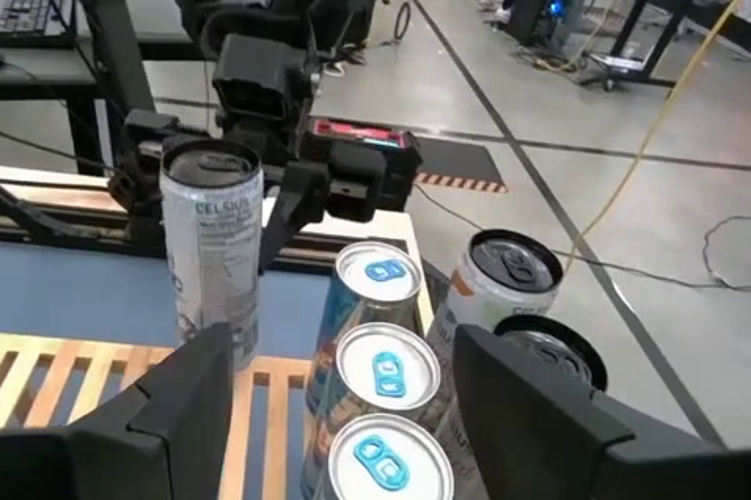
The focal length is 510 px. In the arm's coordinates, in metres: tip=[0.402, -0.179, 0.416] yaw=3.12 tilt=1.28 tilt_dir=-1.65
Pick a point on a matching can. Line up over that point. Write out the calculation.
Matching can: pixel (385, 370)
Going straight down, the gripper lands: below the picture
Error right in the picture ≈ 0.044 m
Error up in the picture ≈ 0.085 m
Picture right, in the arm's axes = (cos(yaw), sin(yaw)) = (cos(3.12), sin(3.12)) = (-1.000, 0.022)
Picture up, in the arm's axes = (-sin(yaw), cos(yaw)) = (-0.022, -1.000)
Move = error right × picture right + error up × picture up = 0.044 × (-1.000, 0.022) + 0.085 × (-0.022, -1.000) = (-0.046, -0.084) m
Goal = tip + move = (0.402, -0.179) + (-0.046, -0.084) = (0.356, -0.263) m
Distance to move = √((-0.046)² + (-0.084)²) = 0.096 m
Already lined up (within 0.02 m)? 0.096 ≥ 0.02, so no
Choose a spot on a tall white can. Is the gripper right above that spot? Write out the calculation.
Tall white can: pixel (211, 169)
Going straight down, the gripper lands: below the picture
Error right in the picture ≈ -0.055 m
Error up in the picture ≈ 0.177 m
Picture right, in the arm's axes = (cos(yaw), sin(yaw)) = (cos(3.12), sin(3.12)) = (-1.000, 0.022)
Picture up, in the arm's axes = (-sin(yaw), cos(yaw)) = (-0.022, -1.000)
Move = error right × picture right + error up × picture up = -0.055 × (-1.000, 0.022) + 0.177 × (-0.022, -1.000) = (0.051, -0.178) m
Goal = tip + move = (0.402, -0.179) + (0.051, -0.178) = (0.453, -0.357) m
Distance to move = √(0.051² + (-0.178)²) = 0.185 m
Lined up (within 0.02 m)? 0.185 ≥ 0.02, so no
